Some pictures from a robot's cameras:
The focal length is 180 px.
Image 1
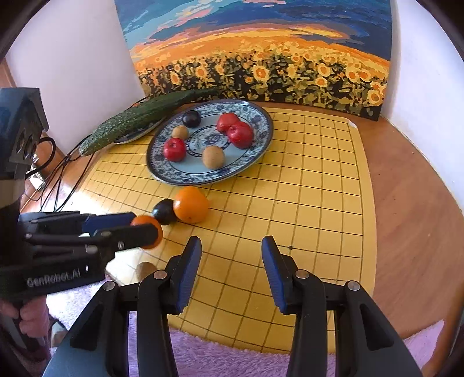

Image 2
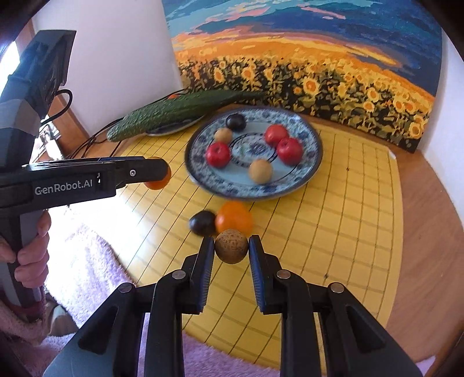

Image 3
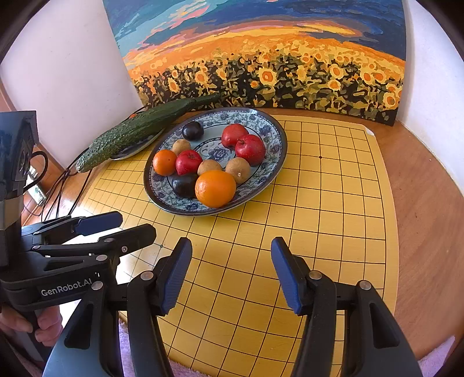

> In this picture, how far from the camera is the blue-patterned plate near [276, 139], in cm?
19.1 centimeters
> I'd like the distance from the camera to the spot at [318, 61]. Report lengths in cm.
17.1 centimeters
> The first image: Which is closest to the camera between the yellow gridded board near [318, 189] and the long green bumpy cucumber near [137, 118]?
the yellow gridded board
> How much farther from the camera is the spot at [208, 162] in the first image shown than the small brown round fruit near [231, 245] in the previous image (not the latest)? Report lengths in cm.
7.6 centimeters
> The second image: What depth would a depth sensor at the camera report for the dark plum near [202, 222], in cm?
16.0 centimeters
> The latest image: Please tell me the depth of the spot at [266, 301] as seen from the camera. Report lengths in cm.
11.7 centimeters
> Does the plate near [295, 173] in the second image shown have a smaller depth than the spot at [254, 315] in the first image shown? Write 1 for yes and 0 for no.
0
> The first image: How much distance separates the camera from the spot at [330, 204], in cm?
15.8 centimeters
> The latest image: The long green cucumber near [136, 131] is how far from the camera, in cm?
23.4 centimeters
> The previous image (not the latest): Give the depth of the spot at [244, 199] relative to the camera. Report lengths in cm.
16.7 centimeters
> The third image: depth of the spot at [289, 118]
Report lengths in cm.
22.8 centimeters
